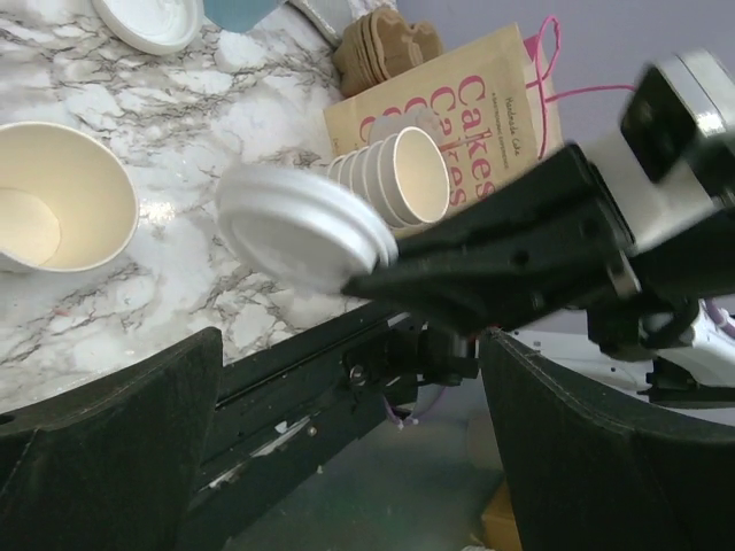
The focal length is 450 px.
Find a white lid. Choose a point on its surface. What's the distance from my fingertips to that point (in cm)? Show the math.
Where the fingertips would meet: at (351, 337), depth: about 14.9 cm
White lid: at (159, 28), depth: about 40.2 cm
Forward = object depth - fingertip depth = 40.2 - 14.9 = 25.3 cm
Right of the fingertips: about -18.5 cm
Down from the fingertips: about -24.8 cm
Total distance = sqrt(forward^2 + right^2 + down^2) = sqrt(25.3^2 + (-18.5)^2 + (-24.8)^2) = 40.0 cm
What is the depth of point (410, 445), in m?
0.67
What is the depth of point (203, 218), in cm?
45.1
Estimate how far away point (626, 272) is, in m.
0.20
